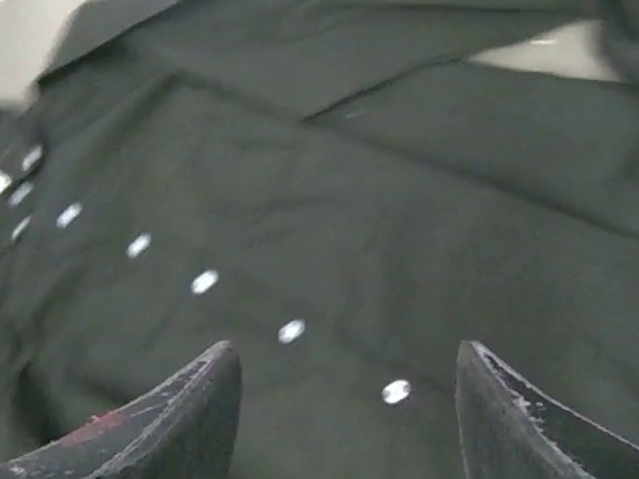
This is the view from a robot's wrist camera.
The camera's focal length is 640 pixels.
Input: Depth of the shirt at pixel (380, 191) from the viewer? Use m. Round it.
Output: 0.42m
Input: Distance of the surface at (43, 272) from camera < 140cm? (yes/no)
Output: Yes
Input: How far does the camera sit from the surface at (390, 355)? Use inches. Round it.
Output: 16in
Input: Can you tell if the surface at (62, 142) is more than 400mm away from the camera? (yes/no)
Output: Yes
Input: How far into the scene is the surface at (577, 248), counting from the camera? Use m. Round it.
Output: 0.35m
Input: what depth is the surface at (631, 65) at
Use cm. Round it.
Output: 31cm
